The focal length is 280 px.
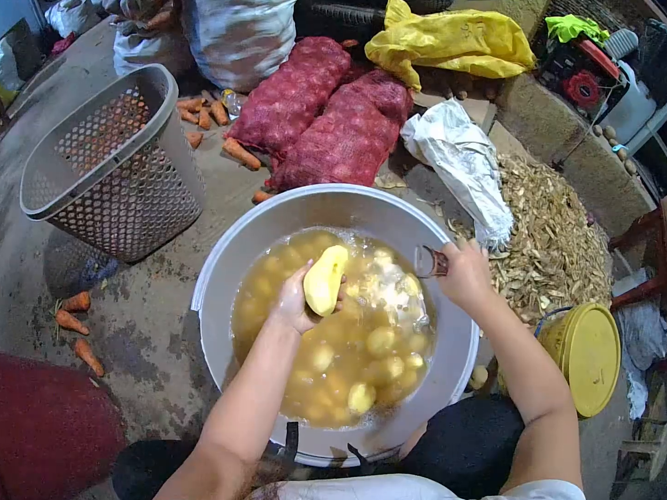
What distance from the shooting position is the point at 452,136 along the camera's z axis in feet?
2.726

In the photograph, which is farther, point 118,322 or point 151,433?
point 118,322

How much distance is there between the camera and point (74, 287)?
63.1cm

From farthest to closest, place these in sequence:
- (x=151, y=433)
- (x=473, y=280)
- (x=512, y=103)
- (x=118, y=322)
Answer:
(x=512, y=103)
(x=118, y=322)
(x=151, y=433)
(x=473, y=280)

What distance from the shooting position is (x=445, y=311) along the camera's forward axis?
0.628m

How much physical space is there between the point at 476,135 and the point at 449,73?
33.3 cm

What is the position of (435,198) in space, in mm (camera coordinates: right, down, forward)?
(330, -167, 864)

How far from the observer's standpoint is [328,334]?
60.5 centimetres

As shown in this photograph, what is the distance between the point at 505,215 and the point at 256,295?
0.710 meters

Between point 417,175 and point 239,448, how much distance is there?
34.54 inches

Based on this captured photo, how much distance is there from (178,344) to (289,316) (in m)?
0.468

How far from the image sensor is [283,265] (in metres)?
0.669

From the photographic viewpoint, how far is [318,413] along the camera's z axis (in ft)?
1.816

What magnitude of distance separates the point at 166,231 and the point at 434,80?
42.70 inches

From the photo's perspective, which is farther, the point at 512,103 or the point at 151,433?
the point at 512,103

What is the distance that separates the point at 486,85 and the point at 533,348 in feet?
3.543

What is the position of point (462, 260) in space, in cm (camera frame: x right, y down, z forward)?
(19.1, 1.5, 38.9)

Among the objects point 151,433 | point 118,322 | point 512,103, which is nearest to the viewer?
point 151,433

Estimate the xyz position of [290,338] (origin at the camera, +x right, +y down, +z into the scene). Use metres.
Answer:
(-0.058, 0.121, 0.369)

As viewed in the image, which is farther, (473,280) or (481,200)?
(481,200)

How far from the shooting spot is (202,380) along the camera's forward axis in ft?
1.991

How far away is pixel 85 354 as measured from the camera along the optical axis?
53.4 cm

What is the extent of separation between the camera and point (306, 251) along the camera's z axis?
691mm
